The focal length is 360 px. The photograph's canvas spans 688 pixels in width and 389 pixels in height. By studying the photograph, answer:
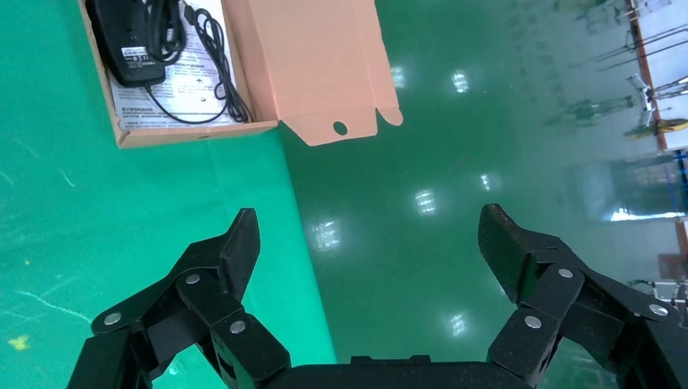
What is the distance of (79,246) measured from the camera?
0.347 meters

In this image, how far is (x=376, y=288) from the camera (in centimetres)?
63.2

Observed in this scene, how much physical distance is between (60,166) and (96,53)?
0.413 feet

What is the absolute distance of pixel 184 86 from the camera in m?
0.431

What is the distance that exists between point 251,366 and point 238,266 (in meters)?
0.053

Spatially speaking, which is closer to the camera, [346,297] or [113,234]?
[113,234]

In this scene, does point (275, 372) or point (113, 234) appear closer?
point (275, 372)

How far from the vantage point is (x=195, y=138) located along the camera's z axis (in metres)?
0.423

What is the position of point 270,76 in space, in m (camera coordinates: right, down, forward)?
(-0.098, -0.158, 0.456)

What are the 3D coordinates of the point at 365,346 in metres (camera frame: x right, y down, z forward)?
(0.032, 0.249, 0.594)

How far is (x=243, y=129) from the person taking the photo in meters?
0.421

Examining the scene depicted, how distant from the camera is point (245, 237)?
12.9 centimetres

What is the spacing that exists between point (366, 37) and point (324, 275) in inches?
14.86

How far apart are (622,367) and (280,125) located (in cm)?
49.3

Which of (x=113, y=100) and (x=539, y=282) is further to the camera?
(x=113, y=100)

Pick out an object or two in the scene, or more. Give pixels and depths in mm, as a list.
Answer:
- mouse (122,41): 383 mm

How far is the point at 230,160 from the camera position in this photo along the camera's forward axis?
0.465 metres

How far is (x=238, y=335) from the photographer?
80mm
